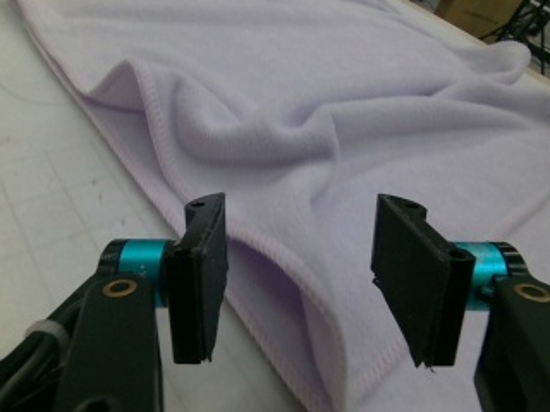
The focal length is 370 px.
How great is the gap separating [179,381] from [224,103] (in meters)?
0.139

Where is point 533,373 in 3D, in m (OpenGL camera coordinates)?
(0.036, -0.023, -0.053)

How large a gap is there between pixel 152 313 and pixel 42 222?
0.103m

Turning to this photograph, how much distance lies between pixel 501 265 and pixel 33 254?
0.141 meters

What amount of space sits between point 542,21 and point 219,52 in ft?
10.538

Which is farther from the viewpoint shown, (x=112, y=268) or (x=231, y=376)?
(x=231, y=376)

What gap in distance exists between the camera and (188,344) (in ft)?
0.241

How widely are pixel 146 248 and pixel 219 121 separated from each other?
109 mm

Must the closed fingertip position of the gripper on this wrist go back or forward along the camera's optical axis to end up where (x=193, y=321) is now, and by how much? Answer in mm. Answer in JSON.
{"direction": "back", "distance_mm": 41}

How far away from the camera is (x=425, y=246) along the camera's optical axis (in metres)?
0.077

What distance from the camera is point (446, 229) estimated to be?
18.8 cm

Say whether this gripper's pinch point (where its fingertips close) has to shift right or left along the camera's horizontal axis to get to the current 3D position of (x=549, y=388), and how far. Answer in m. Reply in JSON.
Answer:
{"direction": "right", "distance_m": 0.029}

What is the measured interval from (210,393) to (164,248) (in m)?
0.060

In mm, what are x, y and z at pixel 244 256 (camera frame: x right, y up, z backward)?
(-11, -18, -131)

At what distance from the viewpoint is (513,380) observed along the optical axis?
63 millimetres

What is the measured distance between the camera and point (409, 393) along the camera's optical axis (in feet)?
0.429

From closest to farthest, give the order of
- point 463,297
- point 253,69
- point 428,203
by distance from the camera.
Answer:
1. point 463,297
2. point 428,203
3. point 253,69

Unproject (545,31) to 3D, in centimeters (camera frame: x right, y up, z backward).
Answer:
(187.2, 120.8, -261.4)

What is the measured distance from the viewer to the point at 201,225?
8.1cm

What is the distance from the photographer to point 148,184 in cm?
16.3

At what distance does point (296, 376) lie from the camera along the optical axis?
114 millimetres

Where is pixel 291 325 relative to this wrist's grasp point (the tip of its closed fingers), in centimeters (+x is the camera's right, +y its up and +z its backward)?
(-0.1, -3.4, -1.7)

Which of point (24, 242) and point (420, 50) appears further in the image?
point (420, 50)

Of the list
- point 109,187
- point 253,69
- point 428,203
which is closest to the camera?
point 109,187

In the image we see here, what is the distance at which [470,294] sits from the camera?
7.5cm

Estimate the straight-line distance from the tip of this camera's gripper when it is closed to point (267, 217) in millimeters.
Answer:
28

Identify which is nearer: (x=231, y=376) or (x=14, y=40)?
(x=231, y=376)
